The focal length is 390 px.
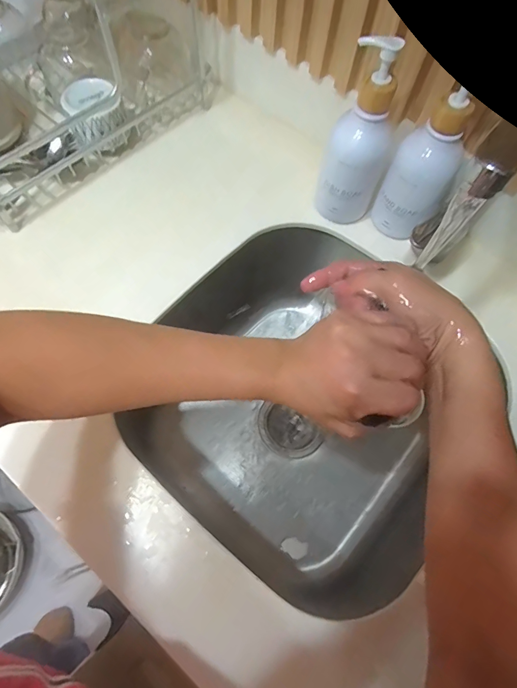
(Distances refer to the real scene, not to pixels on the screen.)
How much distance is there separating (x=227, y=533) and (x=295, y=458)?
150 mm

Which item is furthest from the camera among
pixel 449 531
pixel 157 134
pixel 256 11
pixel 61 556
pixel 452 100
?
pixel 61 556

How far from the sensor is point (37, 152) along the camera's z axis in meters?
0.531

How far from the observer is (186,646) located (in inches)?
13.37

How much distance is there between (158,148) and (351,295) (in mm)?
431

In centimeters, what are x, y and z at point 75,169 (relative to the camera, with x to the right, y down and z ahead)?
(-24.6, -23.5, 52.5)

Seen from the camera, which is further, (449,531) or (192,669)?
(192,669)

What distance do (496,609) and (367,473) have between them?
1.251ft

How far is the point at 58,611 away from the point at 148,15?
128.7 centimetres

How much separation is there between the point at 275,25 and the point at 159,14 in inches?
5.94

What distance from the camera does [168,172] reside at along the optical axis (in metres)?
0.591

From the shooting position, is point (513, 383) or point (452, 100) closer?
point (452, 100)

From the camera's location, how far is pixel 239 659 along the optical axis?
0.340m

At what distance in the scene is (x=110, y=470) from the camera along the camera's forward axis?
1.293 ft

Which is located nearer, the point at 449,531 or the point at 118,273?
the point at 449,531

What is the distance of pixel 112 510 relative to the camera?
378mm

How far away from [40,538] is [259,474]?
83.8 centimetres

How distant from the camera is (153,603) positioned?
0.347 metres

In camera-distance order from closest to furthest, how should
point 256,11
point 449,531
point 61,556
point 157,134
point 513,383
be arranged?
1. point 449,531
2. point 513,383
3. point 256,11
4. point 157,134
5. point 61,556

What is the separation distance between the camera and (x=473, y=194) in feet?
0.811

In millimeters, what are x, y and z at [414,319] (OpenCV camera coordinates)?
(115, -18, 289)

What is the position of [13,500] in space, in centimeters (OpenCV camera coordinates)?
(-72.6, 46.6, 115.7)

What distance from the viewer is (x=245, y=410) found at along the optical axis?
24.87 inches
